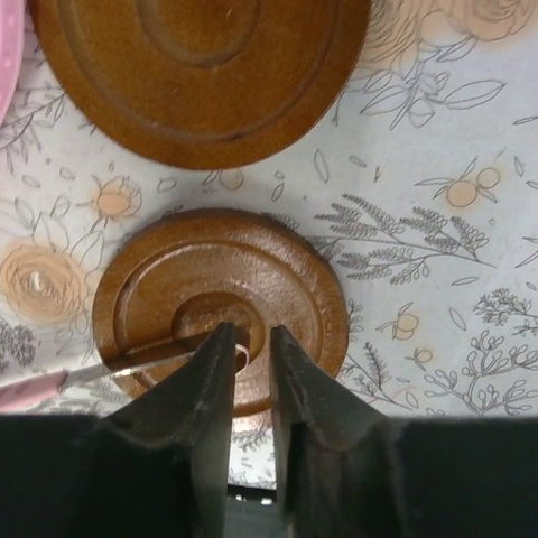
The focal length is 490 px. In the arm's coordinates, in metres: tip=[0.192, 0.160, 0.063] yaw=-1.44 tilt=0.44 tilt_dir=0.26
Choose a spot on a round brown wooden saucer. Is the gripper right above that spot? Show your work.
Round brown wooden saucer: pixel (215, 266)
Going straight down, the gripper lands at: (260, 266)
Offset right in the image ≈ -0.018 m
Offset up in the image ≈ -0.001 m
Image right, in the arm's axes = (cos(yaw), sin(yaw)) = (cos(-1.44), sin(-1.44)) = (0.130, -0.991)
Image up, in the arm's axes = (-sin(yaw), cos(yaw)) = (0.991, 0.130)
Move = offset right × image right + offset up × image up = -0.018 × (0.130, -0.991) + (-0.001) × (0.991, 0.130) = (-0.003, 0.018) m
Goal = tip + move = (0.192, 0.160) + (-0.003, 0.018) = (0.189, 0.178) m
Length of the move = √((-0.003)² + 0.018²) = 0.018 m
Lined up (within 0.02 m)? 0.018 < 0.02, so yes
